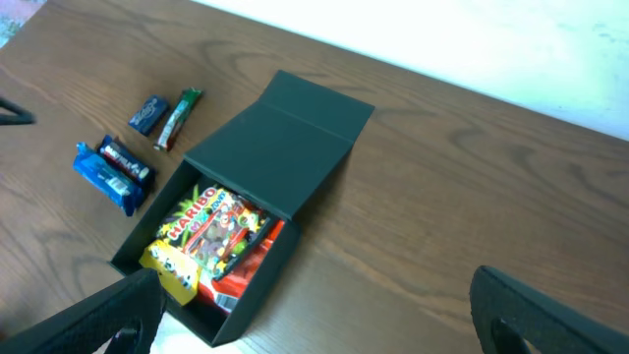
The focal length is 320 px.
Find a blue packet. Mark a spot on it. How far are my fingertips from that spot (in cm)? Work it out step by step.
Where the fingertips would meet: pixel (310, 292), depth ≈ 9.5 cm
Blue packet: pixel (108, 178), depth ≈ 54.5 cm
Ahead = object depth - fingertip depth = 54.5 - 9.5 = 45.0 cm
Right of the fingertips ≈ -34.9 cm
Down from the fingertips ≈ -2.9 cm
Total distance = √(ahead² + right² + down²) = √(45.0² + (-34.9)² + (-2.9)²) = 57.0 cm
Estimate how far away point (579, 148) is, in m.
0.463
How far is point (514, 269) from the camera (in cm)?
42.2
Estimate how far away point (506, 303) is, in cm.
7.6
